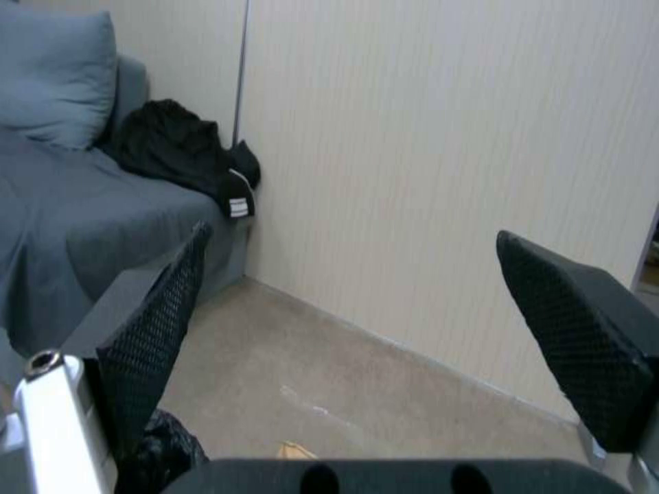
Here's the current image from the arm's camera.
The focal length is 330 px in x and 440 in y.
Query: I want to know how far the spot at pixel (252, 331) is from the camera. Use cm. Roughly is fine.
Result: The depth is 107 cm.
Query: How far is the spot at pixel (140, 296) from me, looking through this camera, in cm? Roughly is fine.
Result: Looks like 8 cm.
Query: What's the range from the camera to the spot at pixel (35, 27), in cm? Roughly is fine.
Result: Estimated at 117 cm.
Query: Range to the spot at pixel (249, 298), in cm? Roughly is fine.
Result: About 124 cm.
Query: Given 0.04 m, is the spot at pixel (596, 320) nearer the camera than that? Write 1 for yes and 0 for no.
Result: 0
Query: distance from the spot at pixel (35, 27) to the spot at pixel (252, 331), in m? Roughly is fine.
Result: 1.12 m or so.
